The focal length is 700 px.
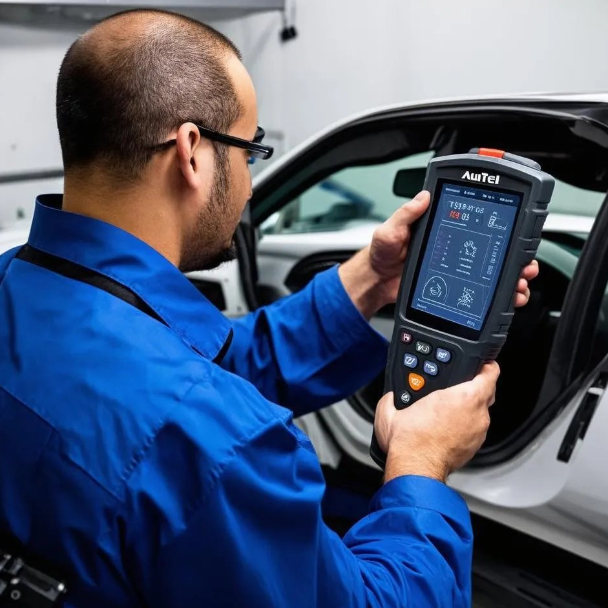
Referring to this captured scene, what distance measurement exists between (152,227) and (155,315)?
0.39ft

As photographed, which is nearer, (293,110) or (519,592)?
(519,592)

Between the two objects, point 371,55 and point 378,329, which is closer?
point 378,329

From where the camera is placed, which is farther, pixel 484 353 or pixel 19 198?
pixel 19 198

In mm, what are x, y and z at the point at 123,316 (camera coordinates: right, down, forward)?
(-192, 13, 748)

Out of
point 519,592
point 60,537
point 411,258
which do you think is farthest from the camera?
point 519,592

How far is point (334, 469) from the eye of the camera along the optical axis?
1809 millimetres

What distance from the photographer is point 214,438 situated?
0.67m

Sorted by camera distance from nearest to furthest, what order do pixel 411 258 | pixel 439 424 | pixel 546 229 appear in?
pixel 439 424, pixel 411 258, pixel 546 229

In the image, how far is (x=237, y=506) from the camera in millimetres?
678

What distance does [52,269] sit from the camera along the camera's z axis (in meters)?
0.81

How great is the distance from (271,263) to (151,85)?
1152 mm

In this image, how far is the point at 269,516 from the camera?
0.70m

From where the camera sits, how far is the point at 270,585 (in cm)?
69

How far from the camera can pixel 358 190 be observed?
3376mm

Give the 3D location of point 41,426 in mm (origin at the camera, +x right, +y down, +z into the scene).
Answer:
(-253, 118, 679)

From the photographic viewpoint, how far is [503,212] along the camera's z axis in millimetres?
946

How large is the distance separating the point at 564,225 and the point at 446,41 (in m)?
1.49

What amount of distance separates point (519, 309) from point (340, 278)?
483mm

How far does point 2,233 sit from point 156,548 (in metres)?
1.44

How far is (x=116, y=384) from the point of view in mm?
686

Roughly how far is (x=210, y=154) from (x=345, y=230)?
1362mm

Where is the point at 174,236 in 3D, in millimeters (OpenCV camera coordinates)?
(-163, -85, 884)
